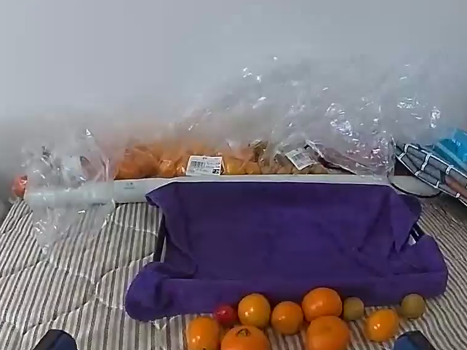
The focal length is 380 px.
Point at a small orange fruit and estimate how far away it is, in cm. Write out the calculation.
Location: (243, 343)
Edges: (220, 349), (270, 349)
Span in the image = 270 − 220 = 50 px
Real span ≈ 4.3 cm
Depth = focal length × real span / span in the image = 380 × 4.3 / 50 = 32.7 cm
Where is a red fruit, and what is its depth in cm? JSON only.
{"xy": [226, 315], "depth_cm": 35.8}
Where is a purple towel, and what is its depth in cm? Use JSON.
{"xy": [280, 240], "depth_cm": 47.6}
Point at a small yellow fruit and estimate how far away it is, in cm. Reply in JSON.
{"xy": [352, 304], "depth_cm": 36.7}
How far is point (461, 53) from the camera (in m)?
0.639
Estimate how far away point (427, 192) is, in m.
0.564
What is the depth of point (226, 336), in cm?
32.3
